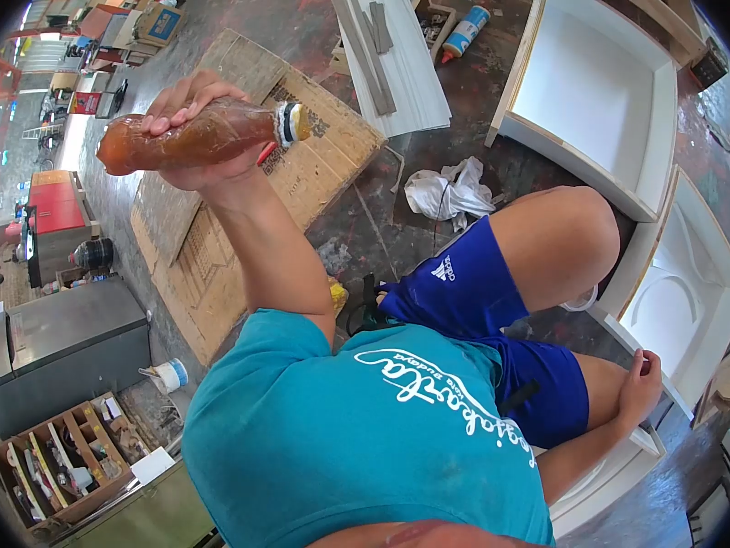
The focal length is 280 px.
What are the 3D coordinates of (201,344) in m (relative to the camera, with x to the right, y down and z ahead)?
(-0.424, 0.181, 0.625)

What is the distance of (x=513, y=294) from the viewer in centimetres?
32.9

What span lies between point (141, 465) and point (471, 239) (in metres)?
2.093

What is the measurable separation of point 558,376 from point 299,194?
0.551 meters

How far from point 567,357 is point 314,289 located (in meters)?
0.468

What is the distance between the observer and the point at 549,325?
0.654m

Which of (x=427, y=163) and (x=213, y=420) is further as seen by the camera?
(x=427, y=163)

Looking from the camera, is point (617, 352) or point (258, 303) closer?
point (258, 303)

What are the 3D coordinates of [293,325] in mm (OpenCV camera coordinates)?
(-82, 59, 310)

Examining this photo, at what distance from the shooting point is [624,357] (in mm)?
535

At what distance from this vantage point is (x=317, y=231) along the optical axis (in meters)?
0.890

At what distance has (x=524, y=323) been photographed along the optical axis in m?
0.694

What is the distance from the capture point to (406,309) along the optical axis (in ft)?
1.522

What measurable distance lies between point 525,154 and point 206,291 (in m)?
0.877

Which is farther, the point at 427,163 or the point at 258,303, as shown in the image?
the point at 427,163

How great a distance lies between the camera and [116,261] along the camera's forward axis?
1.634m

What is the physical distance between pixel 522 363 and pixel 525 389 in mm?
55

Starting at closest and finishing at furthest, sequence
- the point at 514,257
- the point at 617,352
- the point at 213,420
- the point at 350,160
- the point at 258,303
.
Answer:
the point at 213,420, the point at 514,257, the point at 258,303, the point at 350,160, the point at 617,352

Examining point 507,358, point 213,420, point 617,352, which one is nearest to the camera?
point 213,420

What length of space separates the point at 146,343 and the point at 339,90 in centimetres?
201.0

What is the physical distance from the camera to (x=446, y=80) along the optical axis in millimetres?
636

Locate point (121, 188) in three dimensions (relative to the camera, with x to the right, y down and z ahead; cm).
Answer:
(-180.1, -64.6, 142.0)

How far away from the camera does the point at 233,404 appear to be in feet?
0.596
